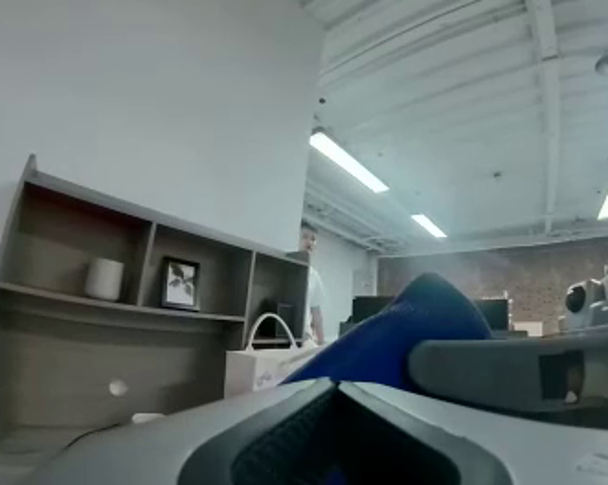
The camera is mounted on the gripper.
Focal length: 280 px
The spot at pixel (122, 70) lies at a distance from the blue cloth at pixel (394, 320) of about 1072 millimeters.
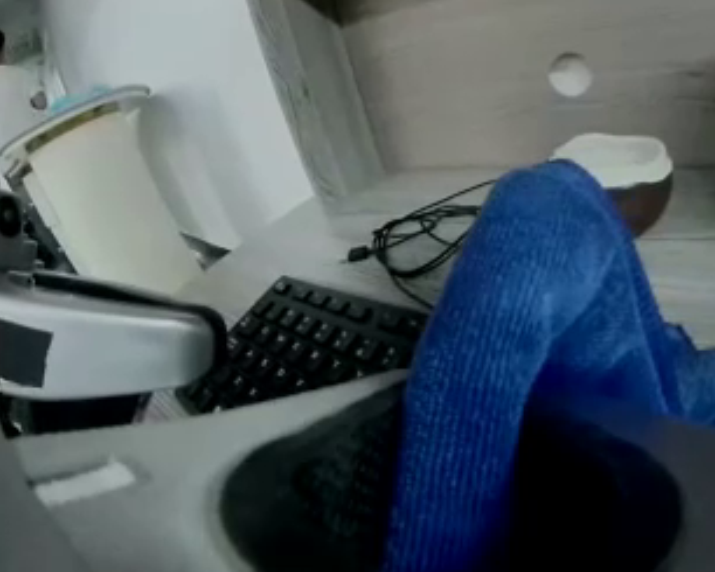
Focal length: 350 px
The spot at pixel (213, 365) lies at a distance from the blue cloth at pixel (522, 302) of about 116 millimeters.
